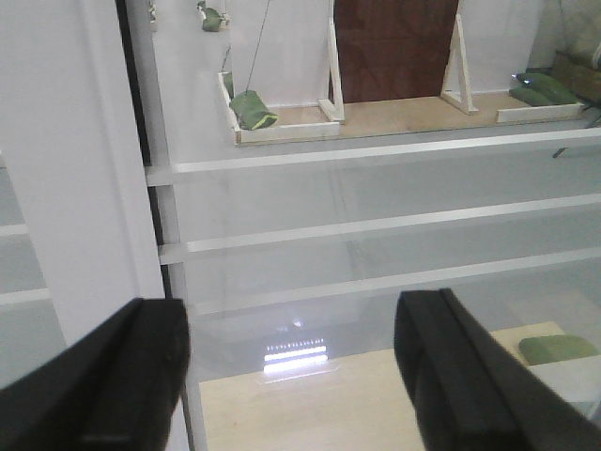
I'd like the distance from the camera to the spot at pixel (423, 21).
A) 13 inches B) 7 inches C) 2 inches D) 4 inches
A
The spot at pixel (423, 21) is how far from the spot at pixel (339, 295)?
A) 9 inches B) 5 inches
A
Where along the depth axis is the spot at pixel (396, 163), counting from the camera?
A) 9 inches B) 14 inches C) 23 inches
B
